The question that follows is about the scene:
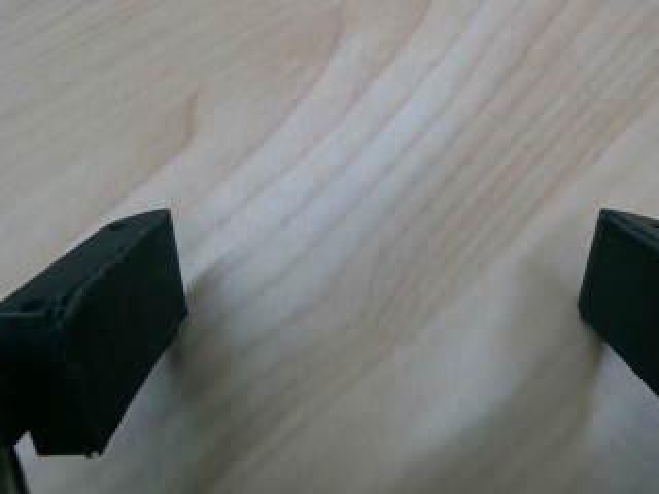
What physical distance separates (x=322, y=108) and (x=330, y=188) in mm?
24

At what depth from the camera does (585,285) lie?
90mm

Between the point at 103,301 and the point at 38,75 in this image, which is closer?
the point at 103,301

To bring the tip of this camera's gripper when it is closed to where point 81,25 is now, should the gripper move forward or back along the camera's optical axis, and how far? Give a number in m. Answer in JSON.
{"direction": "forward", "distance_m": 0.019}

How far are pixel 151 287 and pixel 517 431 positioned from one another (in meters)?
0.074

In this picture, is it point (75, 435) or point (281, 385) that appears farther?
point (281, 385)

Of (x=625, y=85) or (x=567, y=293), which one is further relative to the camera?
(x=625, y=85)

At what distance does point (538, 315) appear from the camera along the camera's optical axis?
3.72 inches

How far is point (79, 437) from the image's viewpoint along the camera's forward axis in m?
0.063

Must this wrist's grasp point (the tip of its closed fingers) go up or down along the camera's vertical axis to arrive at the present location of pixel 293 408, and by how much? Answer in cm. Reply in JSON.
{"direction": "down", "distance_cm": 2.6}

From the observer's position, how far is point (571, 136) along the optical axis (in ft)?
0.365

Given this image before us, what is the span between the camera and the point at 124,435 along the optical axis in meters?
0.089

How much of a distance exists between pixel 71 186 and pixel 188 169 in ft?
0.093

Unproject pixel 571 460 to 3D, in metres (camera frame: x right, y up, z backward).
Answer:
(0.047, -0.041, -0.084)

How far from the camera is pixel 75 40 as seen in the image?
129 millimetres

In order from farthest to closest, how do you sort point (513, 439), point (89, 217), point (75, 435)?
point (89, 217), point (513, 439), point (75, 435)

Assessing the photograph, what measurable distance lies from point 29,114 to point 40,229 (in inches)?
1.37

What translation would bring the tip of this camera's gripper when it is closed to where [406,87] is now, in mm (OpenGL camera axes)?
(4, 49, -7)

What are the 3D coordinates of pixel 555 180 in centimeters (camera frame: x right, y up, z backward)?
(5.6, 1.7, -10.7)

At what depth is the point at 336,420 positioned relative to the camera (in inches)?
3.48

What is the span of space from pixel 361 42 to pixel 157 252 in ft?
0.276

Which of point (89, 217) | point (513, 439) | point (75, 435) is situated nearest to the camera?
point (75, 435)

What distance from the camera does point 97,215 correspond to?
10.8cm

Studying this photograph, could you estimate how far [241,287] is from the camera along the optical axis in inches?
3.92

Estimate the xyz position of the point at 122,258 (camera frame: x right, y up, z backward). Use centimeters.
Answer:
(-3.2, -0.2, -7.1)

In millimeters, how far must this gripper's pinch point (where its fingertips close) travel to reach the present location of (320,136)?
39
